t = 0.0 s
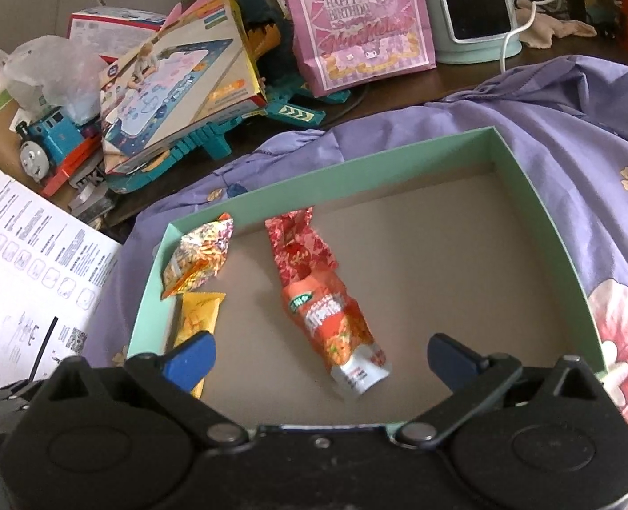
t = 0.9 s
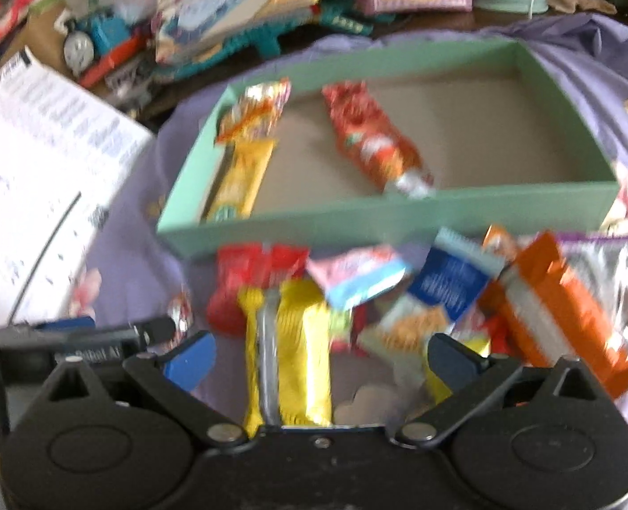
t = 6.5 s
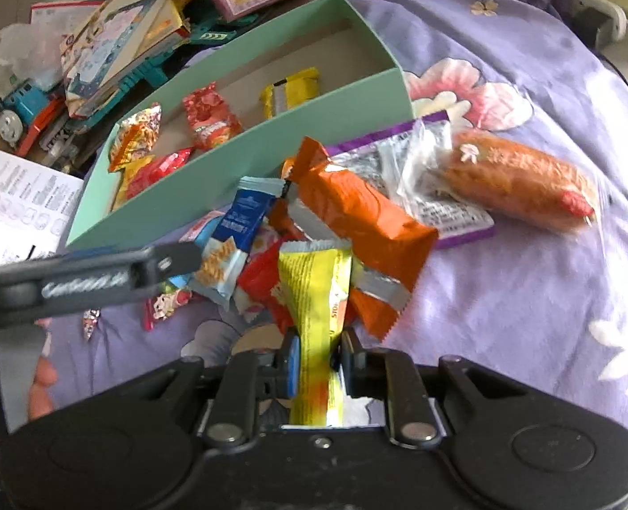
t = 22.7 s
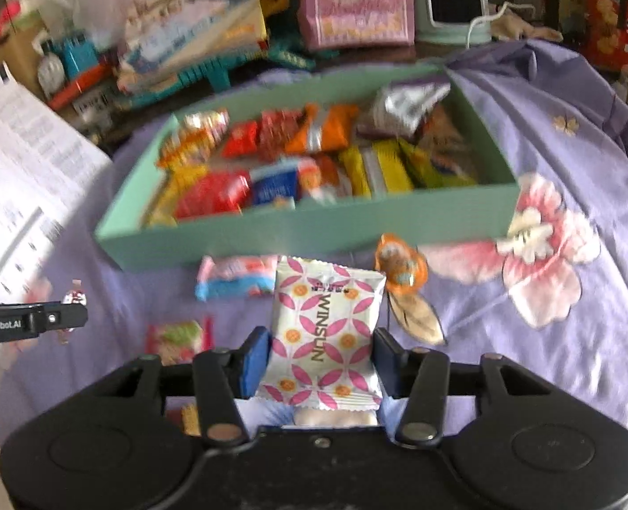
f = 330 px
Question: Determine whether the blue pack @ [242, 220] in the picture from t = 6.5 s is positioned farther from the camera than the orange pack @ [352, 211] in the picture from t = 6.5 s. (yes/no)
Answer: Yes.

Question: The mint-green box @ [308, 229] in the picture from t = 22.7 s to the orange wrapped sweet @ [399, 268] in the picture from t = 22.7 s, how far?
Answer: 3 in or so.

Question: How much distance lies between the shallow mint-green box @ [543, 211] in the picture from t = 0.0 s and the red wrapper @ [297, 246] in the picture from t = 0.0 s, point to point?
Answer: Approximately 9 in.

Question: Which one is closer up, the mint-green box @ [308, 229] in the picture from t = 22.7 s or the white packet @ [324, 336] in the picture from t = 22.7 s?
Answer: Going with the white packet.

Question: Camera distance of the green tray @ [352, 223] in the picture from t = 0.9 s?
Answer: Depth: 9 in.

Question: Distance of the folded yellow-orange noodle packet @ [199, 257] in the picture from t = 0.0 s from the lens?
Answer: Estimated at 12 in.

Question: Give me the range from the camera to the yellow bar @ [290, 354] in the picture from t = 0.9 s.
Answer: It's 8 in away.

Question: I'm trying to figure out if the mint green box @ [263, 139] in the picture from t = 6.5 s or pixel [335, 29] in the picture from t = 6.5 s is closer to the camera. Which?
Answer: The mint green box @ [263, 139] in the picture from t = 6.5 s sits closer.

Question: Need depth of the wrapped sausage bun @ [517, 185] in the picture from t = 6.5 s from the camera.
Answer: That's 6 in.

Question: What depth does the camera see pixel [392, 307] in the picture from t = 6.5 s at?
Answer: I'd say 6 in.

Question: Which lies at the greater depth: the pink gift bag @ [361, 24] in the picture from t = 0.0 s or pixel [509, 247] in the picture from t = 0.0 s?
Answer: The farther one is the pink gift bag @ [361, 24] in the picture from t = 0.0 s.

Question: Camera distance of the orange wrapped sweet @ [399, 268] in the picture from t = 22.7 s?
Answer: I'd estimate 9 in.

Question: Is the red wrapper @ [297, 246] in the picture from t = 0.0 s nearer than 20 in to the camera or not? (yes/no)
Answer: Yes.

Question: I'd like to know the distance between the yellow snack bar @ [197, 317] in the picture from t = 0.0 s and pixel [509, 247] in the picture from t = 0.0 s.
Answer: approx 12 in

